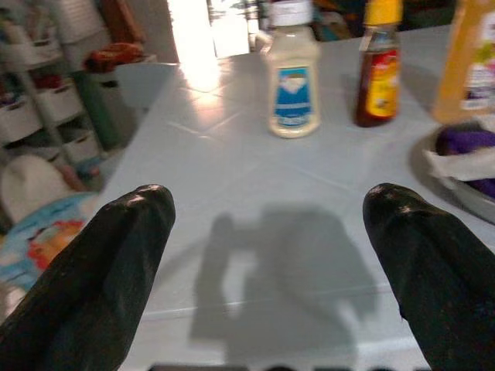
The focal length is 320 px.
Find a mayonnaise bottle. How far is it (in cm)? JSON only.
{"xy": [291, 54], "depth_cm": 31.7}
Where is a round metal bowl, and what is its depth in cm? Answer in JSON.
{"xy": [480, 204], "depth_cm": 21.3}
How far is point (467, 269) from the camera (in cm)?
6.0
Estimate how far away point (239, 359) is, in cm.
16.9
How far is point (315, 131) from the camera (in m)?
0.380
